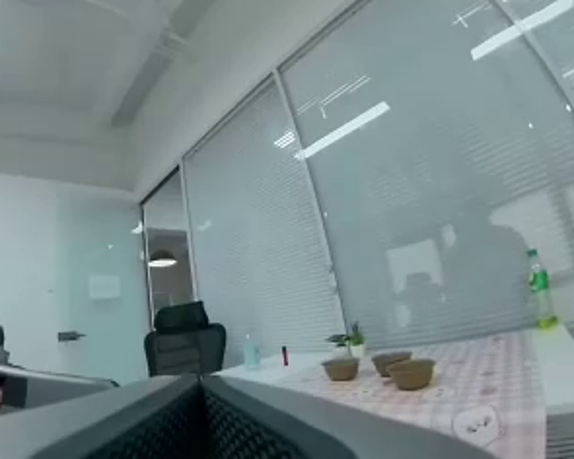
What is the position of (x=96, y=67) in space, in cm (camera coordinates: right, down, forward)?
(-181.1, -168.2, 229.7)

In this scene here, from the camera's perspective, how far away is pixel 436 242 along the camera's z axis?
1.105 meters

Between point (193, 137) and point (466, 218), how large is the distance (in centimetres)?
191.4

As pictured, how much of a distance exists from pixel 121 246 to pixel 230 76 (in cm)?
188.1

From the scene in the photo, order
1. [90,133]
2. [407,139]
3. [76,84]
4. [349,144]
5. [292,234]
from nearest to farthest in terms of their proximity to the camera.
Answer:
[407,139], [349,144], [292,234], [76,84], [90,133]

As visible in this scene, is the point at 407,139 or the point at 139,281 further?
the point at 139,281

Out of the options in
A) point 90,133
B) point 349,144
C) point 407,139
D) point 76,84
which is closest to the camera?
point 407,139

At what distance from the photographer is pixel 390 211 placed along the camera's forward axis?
123.3cm

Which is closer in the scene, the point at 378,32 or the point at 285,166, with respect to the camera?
the point at 378,32

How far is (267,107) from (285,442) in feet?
6.002

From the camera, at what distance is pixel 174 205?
2.587 m

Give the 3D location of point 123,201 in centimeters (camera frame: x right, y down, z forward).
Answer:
(-169.6, -31.2, 273.7)

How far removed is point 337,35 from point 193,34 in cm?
164.1

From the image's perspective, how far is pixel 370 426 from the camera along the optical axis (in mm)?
78

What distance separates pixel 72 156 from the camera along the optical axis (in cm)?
246.9

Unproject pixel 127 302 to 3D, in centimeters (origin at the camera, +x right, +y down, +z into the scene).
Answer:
(-146.8, 69.8, 240.9)

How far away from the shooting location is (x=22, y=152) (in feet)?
6.797

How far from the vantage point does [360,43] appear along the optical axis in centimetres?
132.7

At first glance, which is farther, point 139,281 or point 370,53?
point 139,281

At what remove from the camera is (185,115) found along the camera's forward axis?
90.40 inches

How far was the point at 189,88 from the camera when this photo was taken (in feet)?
7.519

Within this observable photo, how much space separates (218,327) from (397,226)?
1.076 meters

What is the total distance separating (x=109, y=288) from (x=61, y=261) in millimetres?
520
